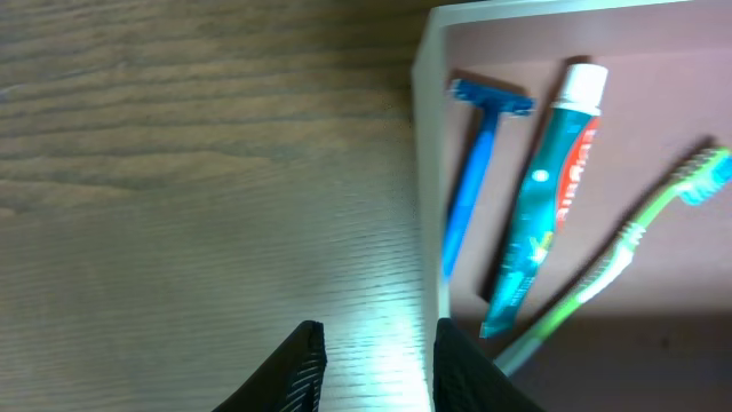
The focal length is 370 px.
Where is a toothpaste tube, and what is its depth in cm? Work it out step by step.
Location: (550, 183)
Edges: (491, 335), (596, 66)
Size in the image = √((596 − 491)² + (335 − 66)²) = 289 px
Real size ≈ 15.6 cm
Depth = focal length × real size ÷ size in the image = 370 × 15.6 ÷ 289 = 20.0 cm
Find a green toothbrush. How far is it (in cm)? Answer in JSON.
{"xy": [700, 177], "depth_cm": 19.5}
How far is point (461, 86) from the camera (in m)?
0.194
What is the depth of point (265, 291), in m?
0.223
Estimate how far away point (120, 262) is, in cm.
22.4
